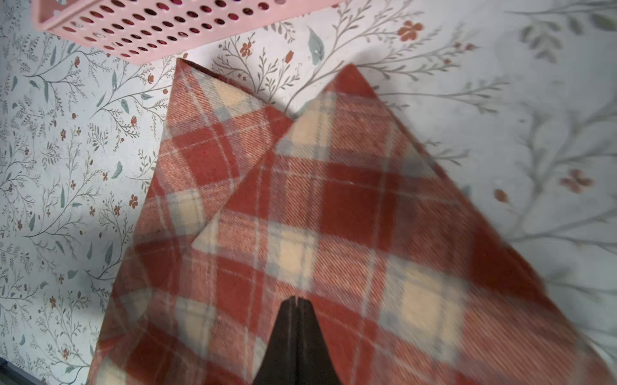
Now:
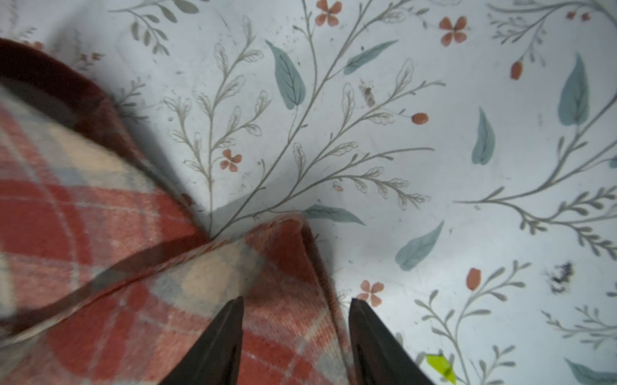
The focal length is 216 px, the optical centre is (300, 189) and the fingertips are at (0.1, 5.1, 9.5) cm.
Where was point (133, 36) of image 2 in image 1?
[520, 37]
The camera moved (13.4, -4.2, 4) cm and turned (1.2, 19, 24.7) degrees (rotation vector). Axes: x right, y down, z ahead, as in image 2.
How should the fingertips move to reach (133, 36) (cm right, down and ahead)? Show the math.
Match in image 1: (520, 37)
Lens distortion: small
Without the rotation = (520, 37) rotated by (-1.2, -19, -24.7) degrees = (347, 21)
Disparity in x = 347 - 133 = 214 px
Pixels from centre = 347 - 300 = 47 px
Depth = (focal length · move right - pixels from centre · move ahead) / disparity = (216 · 13.4 - 47 · 4) / 214 = (2894.4 - 188) / 214 = 2706.4 / 214 = 12.6 cm
Right of the camera ≈ -9.8 cm
Down from the camera ≈ -8.4 cm
From the fingertips = (right, down, depth) - fingertips = (-9.8, -8.4, 12.6) - (0.1, 5.1, 9.5) = (-9.9, -13.5, 3.1) cm
Between the fingers? no
